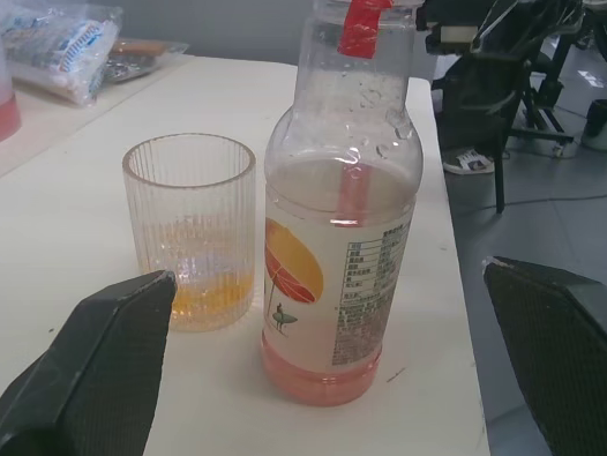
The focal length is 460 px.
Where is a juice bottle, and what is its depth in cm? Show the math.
Pixel: (343, 157)
Edge pixels: (266, 180), (419, 184)
Size in pixels = √((419 - 266)² + (184 - 180)²) = 153 px
True size ≈ 6.0 cm
Distance = focal length × true size / size in pixels = 460 × 6.0 / 153 = 18.0 cm
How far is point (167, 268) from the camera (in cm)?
24.4
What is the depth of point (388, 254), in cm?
18.5
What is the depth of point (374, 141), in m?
0.17
